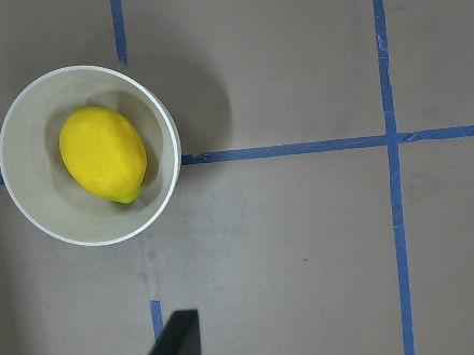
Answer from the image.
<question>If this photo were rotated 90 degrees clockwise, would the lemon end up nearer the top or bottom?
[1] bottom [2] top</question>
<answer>[2]</answer>
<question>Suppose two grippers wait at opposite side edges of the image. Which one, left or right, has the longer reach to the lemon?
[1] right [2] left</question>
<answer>[1]</answer>
